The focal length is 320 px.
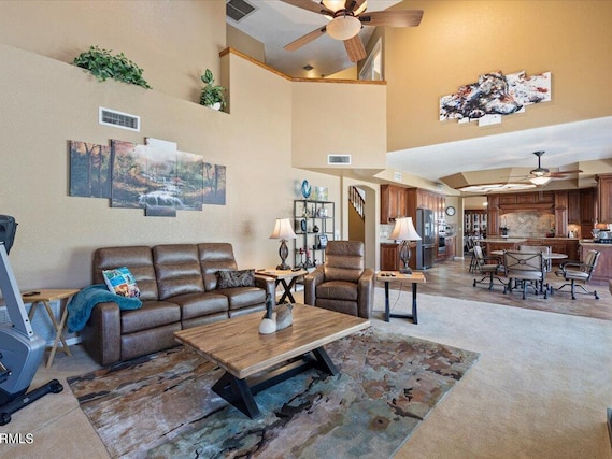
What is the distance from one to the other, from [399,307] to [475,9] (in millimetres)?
5086

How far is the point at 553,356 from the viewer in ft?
10.4

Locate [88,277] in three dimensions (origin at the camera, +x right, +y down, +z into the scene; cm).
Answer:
(-249, 56, 360)

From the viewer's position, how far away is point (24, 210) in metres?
3.16

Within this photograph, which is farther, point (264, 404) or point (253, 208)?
point (253, 208)

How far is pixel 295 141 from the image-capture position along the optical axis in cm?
609

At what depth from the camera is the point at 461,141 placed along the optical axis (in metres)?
5.68

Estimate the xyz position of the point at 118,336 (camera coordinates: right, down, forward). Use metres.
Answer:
(-1.71, 0.98, 2.88)

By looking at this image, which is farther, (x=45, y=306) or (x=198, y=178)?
(x=198, y=178)

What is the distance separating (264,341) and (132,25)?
4.61 meters

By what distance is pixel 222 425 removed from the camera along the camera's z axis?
201 cm

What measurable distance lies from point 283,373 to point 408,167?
21.4 ft

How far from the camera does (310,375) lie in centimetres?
266

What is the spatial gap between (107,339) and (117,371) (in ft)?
0.98

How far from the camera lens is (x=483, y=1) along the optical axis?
17.2 feet

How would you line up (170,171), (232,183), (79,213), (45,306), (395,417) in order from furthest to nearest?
(232,183) → (170,171) → (79,213) → (45,306) → (395,417)

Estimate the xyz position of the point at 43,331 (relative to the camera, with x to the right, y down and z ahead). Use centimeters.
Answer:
(-271, 106, 323)

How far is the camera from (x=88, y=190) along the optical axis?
358cm

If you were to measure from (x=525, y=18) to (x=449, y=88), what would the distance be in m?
1.32

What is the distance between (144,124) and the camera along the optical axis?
4.07 metres

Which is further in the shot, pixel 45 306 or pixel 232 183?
pixel 232 183

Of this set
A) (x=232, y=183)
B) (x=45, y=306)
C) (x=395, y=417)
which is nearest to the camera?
(x=395, y=417)

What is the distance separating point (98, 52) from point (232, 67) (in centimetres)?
201
